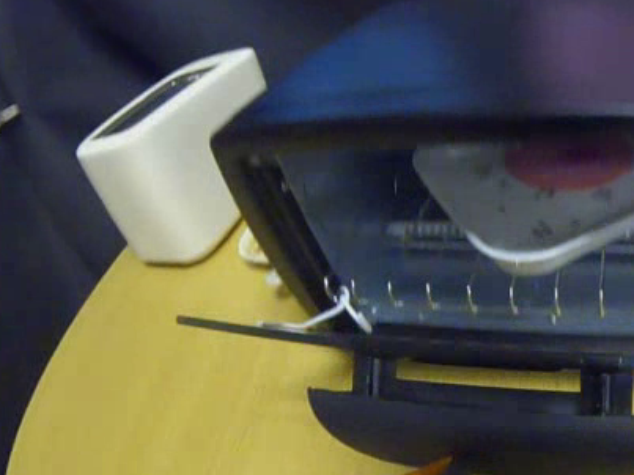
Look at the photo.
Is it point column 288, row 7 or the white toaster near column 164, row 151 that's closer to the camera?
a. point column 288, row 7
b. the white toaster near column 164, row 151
b
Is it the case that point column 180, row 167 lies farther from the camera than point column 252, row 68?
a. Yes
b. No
b
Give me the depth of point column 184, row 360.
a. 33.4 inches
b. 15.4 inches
b
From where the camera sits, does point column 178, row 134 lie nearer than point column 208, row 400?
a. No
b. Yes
a
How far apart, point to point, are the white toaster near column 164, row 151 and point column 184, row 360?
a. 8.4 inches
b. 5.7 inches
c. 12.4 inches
a
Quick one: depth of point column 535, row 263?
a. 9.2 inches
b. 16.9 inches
a
